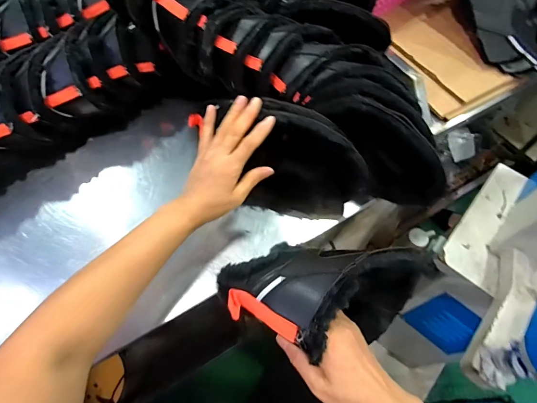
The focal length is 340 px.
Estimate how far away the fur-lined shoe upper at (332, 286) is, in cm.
35.9
